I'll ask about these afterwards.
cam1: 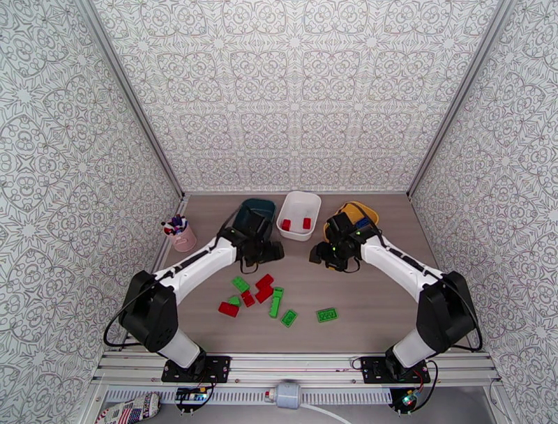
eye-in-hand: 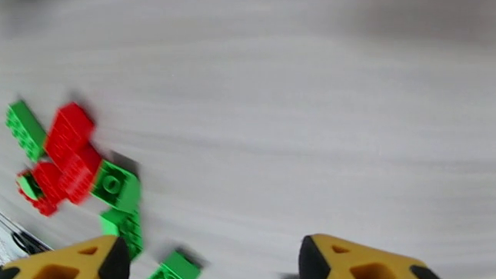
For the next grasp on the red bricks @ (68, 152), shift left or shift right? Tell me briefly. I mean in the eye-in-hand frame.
Going by the photo, left.

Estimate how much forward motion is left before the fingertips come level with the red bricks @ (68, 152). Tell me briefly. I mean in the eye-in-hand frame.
Around 14.8 cm to go.

